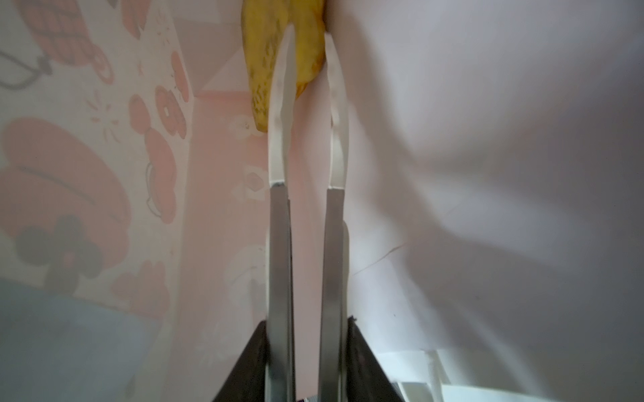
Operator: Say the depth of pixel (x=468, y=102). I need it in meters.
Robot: 0.074 meters
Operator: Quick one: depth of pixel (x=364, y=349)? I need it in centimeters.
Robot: 7.4 centimeters
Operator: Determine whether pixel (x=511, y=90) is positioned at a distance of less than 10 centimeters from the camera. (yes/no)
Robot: yes
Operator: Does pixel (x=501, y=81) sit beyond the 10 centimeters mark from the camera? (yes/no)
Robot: no
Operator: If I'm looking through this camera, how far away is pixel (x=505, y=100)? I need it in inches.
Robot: 2.6 inches
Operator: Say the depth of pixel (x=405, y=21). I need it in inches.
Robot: 3.4 inches
